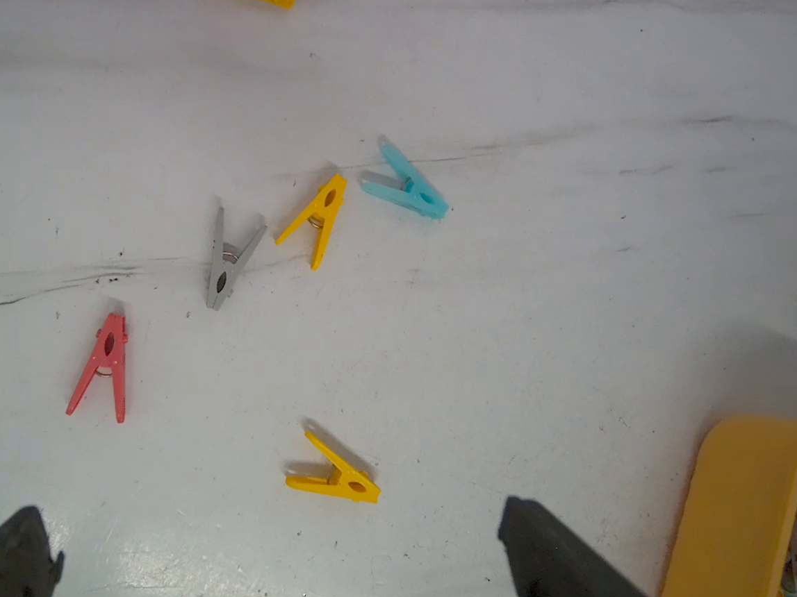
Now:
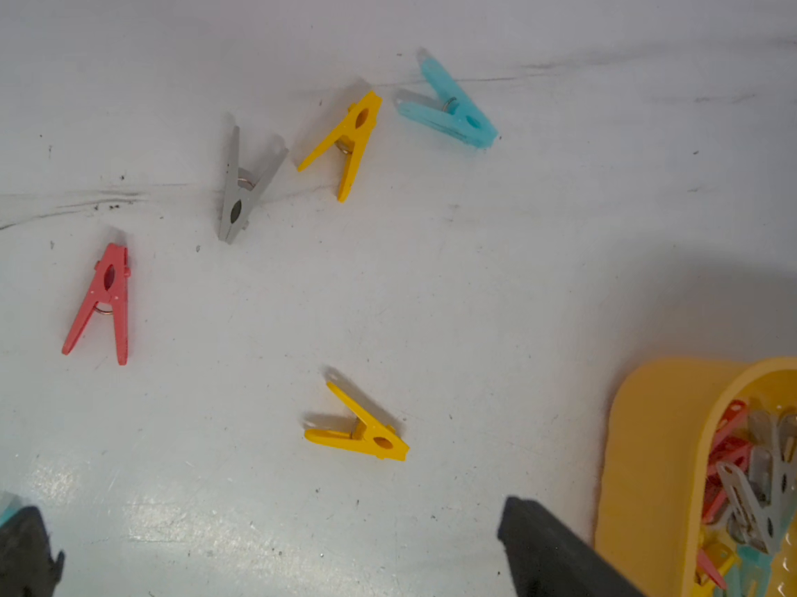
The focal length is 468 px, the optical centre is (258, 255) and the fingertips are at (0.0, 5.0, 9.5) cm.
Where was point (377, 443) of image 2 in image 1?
[352, 487]
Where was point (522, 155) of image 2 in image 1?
[472, 224]
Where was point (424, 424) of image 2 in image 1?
[394, 468]
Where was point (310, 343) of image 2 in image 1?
[289, 397]
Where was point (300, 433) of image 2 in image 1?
[282, 480]
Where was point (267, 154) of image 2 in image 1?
[248, 230]
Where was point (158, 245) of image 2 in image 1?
[152, 313]
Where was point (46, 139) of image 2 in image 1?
[53, 222]
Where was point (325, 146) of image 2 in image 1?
[299, 221]
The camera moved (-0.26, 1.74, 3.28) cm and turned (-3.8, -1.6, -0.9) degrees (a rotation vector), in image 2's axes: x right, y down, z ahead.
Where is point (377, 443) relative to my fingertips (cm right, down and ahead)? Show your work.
In image 1: (352, 487)
Lens distortion: small
With the camera's turn undone = (352, 487) rotated by (3.8, 1.6, 0.9) degrees = (359, 452)
Parallax in x = 359 - 377 = -18 px
Pixels from centre = 359 - 258 = 101 px
Depth = (focal length × move right - pixels from centre × move ahead) / parallax = (468 × (-0.26) - 101 × 3.28) / (-18) = (-121.68 - 331.28) / (-18) = -452.96 / (-18) = 25.2 cm
Right of the camera ≈ 6.4 cm
Down from the camera ≈ 9.5 cm
From the fingertips = (right, down, depth) - fingertips = (6.4, 9.5, 25.2) - (0.0, 5.0, 9.5) = (6.4, 4.5, 15.7) cm
Between the fingers? no
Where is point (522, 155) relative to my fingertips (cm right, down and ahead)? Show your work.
In image 1: (472, 224)
Lens distortion: small, but non-square pixels can throw off triangulation
Depth by eye ≈ 27.2 cm
Right of the camera ≈ 15.3 cm
Down from the camera ≈ -5.4 cm
From the fingertips = (right, down, depth) - fingertips = (15.3, -5.4, 27.2) - (0.0, 5.0, 9.5) = (15.3, -10.4, 17.7) cm
Between the fingers? no
